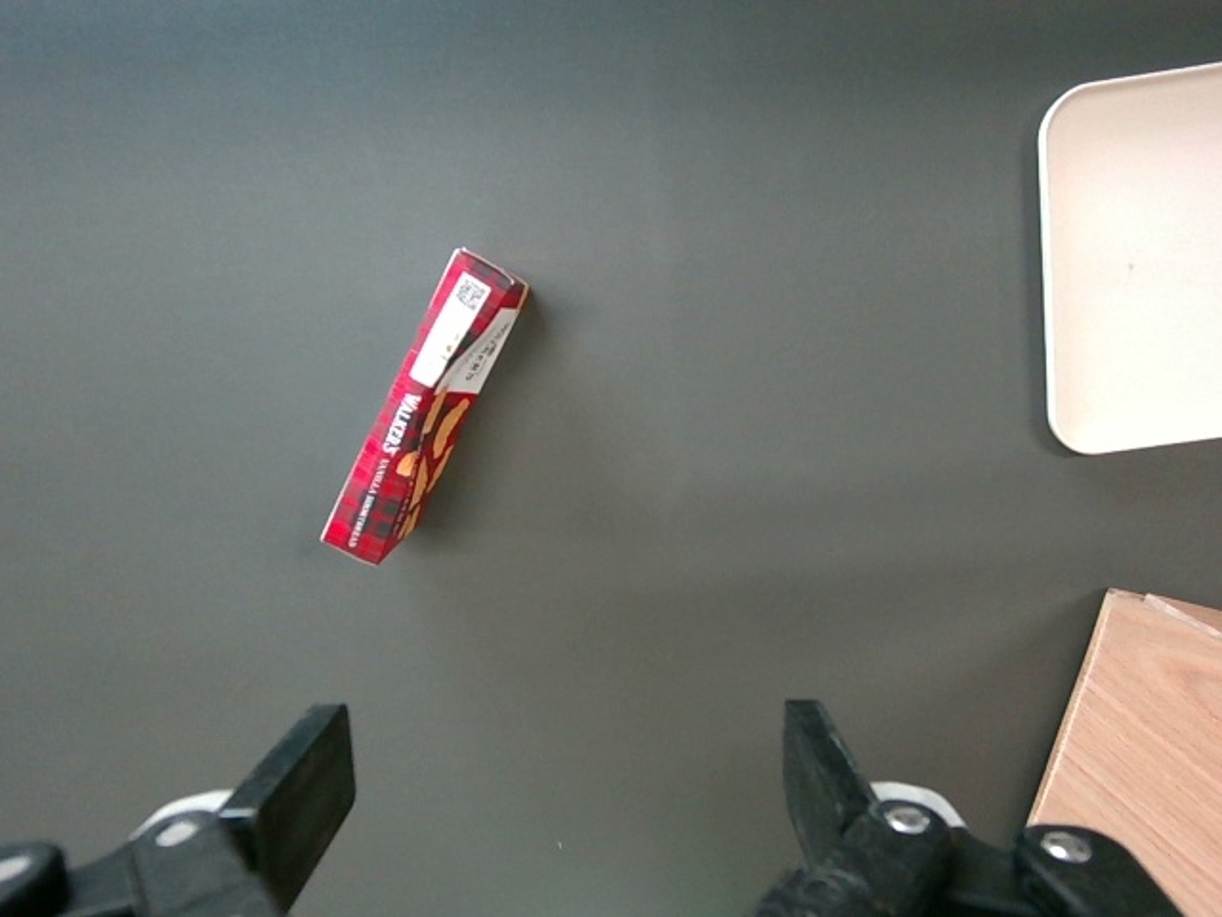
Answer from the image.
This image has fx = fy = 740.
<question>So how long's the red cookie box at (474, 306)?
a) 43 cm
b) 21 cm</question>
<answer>b) 21 cm</answer>
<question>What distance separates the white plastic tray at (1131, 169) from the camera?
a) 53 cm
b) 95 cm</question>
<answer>a) 53 cm</answer>
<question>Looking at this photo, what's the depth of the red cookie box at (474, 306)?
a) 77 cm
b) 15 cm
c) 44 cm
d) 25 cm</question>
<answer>c) 44 cm</answer>
